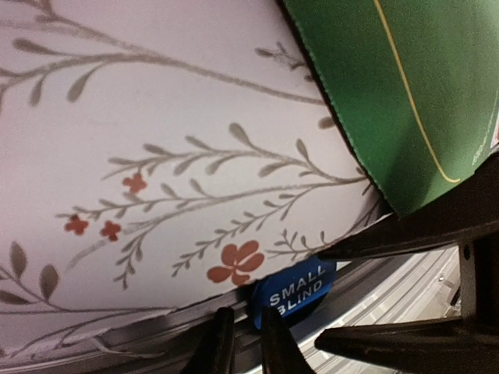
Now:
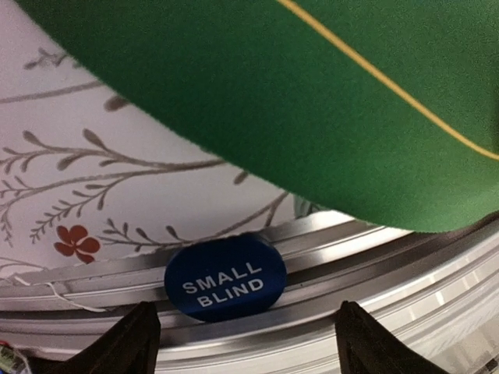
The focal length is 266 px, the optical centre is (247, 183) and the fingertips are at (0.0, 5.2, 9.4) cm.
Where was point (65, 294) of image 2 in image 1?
[120, 346]
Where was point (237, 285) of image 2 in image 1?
[306, 289]
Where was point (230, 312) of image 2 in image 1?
[296, 316]
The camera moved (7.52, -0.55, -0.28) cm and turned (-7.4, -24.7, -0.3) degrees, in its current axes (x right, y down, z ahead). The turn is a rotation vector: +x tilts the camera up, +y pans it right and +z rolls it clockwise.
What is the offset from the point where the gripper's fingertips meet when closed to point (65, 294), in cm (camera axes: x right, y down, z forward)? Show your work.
In image 1: (120, 346)
Lens distortion: too large to triangulate
Depth ≈ 9.6 cm
Right of the camera ≈ -8.4 cm
Down from the camera ≈ 5.1 cm
From the fingertips = (right, down, depth) - fingertips = (-8.4, 5.1, 9.6) - (0.0, 5.2, 9.4) = (-8.4, -0.1, 0.2) cm
Between the fingers? no
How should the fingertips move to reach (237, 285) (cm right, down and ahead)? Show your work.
In image 1: (306, 289)
Lens distortion: small
Corrected for the turn = (306, 289) rotated by (7.4, 24.7, 0.3) degrees = (441, 269)
Disparity in x = 441 - 237 = 204 px
Pixels from centre = 441 - 247 = 194 px
Depth = (focal length * move right - pixels from centre * move ahead) / disparity = (266 * 7.52 - 194 * (-0.28)) / 204 = (2000.32 - (-54.32)) / 204 = 2054.64 / 204 = 10.1 cm
Right of the camera ≈ -0.4 cm
Down from the camera ≈ 4.0 cm
From the fingertips = (right, down, depth) - fingertips = (-0.4, 4.0, 10.1) - (0.0, 5.2, 9.4) = (-0.4, -1.2, 0.7) cm
Between the fingers? maybe
